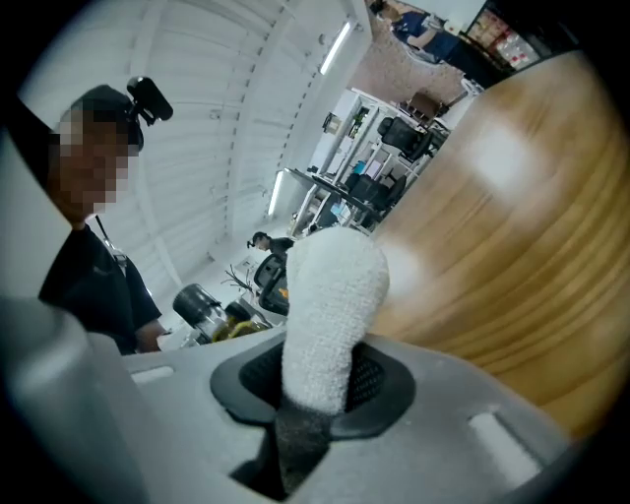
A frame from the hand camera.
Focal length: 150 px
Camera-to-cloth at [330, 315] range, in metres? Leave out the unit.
0.08
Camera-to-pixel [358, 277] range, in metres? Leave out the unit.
0.08
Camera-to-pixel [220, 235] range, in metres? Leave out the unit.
3.00
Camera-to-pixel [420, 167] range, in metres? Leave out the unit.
2.18
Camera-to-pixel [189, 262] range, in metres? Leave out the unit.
2.48
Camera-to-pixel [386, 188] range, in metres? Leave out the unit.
2.15
